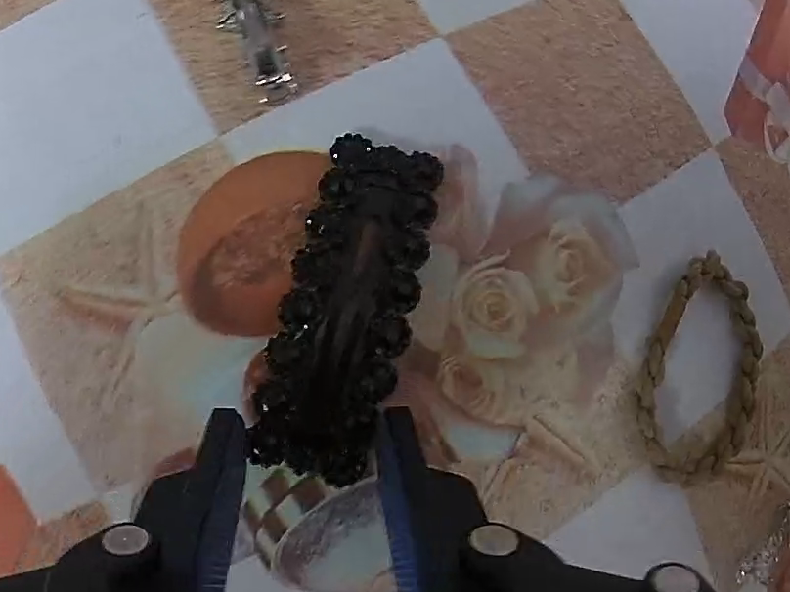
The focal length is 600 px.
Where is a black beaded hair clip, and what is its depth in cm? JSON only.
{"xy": [345, 311], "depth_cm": 12.5}
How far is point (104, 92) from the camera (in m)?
0.146
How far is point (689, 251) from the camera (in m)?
0.148
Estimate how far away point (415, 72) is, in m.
0.151
